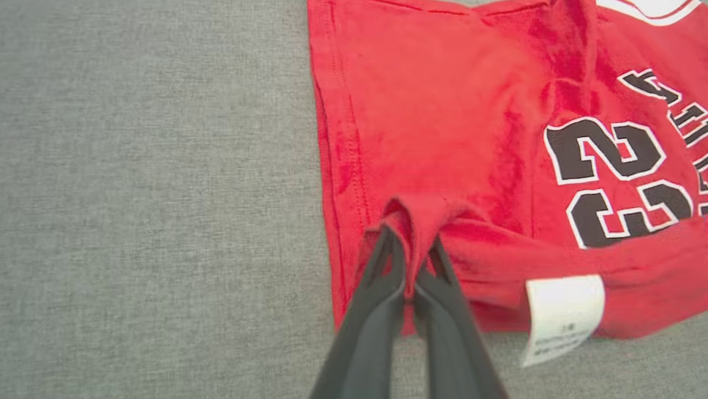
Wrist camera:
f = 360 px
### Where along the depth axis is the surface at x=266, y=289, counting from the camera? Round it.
About 16 centimeters

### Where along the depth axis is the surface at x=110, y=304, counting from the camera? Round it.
About 16 centimeters

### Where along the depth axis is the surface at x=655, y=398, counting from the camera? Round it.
About 16 centimeters

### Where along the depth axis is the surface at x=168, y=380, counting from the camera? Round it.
About 15 centimeters

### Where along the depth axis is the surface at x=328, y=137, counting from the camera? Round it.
About 19 centimeters

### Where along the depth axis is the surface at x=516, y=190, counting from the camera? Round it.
About 19 centimeters

